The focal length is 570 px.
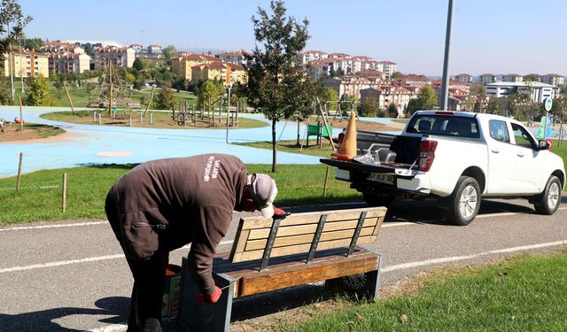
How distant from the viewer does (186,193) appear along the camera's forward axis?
136 inches

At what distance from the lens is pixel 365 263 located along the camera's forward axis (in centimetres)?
531

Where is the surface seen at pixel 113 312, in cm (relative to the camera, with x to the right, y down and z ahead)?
(-150, 130, 503)

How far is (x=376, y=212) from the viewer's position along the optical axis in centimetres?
543

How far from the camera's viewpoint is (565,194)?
15148mm

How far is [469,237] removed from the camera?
8898 millimetres

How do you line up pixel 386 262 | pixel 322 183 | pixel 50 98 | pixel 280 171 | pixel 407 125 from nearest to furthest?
pixel 386 262 < pixel 407 125 < pixel 322 183 < pixel 280 171 < pixel 50 98

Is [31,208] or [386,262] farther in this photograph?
[31,208]

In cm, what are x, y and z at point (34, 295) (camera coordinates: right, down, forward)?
(-231, 120, 530)

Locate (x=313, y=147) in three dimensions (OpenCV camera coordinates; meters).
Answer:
(1.60, -1.00, 30.69)

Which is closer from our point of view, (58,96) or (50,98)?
(50,98)

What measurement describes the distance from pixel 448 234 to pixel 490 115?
9.04 feet

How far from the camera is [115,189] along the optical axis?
3584 mm

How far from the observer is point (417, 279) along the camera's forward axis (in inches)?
250

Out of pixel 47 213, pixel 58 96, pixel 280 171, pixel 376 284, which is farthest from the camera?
pixel 58 96

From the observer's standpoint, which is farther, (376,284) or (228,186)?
(376,284)

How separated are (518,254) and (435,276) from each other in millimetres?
2049

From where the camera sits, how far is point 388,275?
6.50m

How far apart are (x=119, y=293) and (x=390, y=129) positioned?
138 ft

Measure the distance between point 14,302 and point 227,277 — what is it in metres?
2.17

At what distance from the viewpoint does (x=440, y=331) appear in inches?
176

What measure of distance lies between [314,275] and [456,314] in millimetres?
1258

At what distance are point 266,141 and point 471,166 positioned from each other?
23.0m
